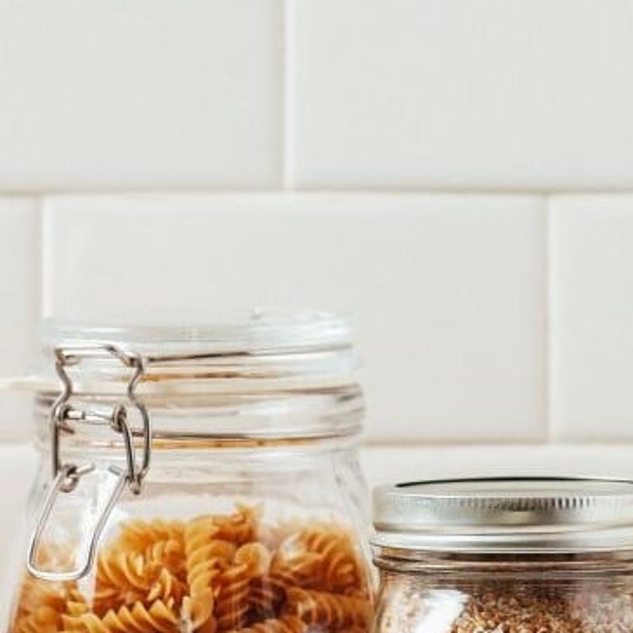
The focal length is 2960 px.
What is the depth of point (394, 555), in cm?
87.9
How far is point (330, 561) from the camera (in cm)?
92.3
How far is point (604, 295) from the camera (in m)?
1.083
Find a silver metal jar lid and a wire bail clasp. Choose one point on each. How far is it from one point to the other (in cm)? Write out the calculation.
Silver metal jar lid: at (524, 515), depth ≈ 85.8 cm
Wire bail clasp: at (73, 472), depth ≈ 92.2 cm
Offset in the image plane ≈ 14.3 cm
Depth offset = 92.2 - 85.8 = 6.4 cm
Distance = √(offset in the image plane² + depth offset²) = √(14.3² + 6.4²) = 15.7 cm
